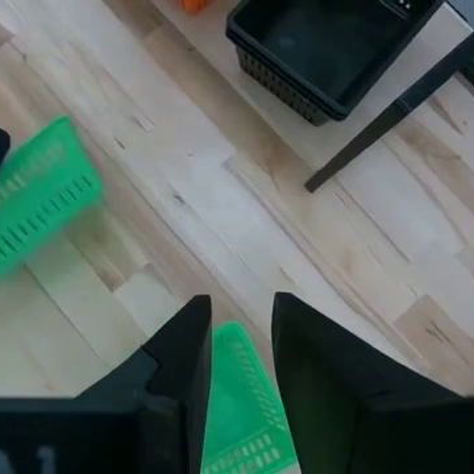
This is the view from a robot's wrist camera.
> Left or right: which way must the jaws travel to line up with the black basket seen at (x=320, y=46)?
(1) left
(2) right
(2)
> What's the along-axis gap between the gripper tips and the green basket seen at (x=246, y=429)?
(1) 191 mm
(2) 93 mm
(1)
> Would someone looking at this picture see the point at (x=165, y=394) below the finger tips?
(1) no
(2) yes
(2)
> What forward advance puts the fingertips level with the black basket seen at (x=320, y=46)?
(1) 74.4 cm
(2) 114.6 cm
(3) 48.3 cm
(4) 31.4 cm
(4)
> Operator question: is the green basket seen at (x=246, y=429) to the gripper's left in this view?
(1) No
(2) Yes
(1)
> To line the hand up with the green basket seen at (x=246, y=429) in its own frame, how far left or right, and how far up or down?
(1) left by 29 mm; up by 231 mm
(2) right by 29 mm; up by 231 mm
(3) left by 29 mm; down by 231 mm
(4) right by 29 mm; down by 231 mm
(4)
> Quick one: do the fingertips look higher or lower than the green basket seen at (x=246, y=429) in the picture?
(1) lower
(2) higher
(2)
